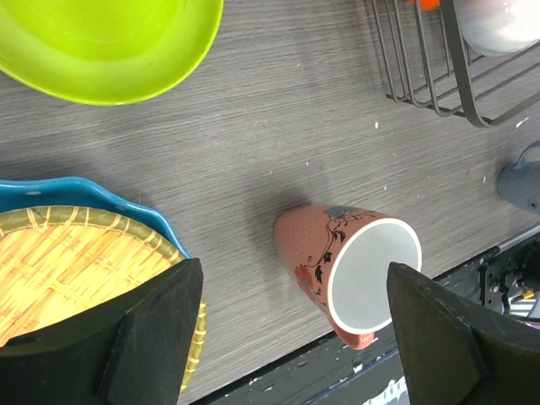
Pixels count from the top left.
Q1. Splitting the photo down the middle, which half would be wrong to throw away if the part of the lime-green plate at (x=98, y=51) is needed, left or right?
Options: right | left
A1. left

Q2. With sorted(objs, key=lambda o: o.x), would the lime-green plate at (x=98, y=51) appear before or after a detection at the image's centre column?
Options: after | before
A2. before

